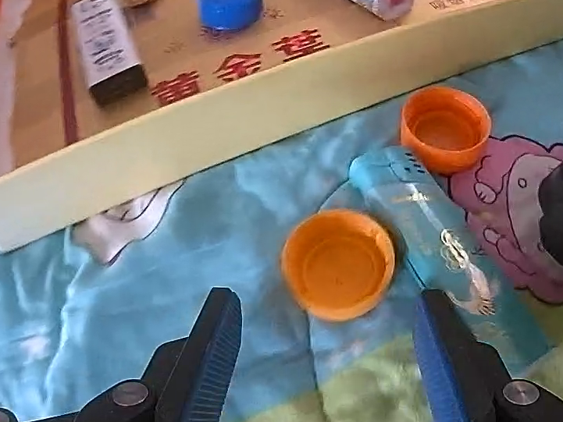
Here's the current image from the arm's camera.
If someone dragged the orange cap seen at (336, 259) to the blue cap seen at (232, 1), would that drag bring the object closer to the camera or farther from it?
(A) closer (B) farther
B
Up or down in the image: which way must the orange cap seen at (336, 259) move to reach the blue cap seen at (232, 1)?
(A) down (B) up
B
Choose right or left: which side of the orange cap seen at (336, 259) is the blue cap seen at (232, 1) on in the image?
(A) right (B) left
B
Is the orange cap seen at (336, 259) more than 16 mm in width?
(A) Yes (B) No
A
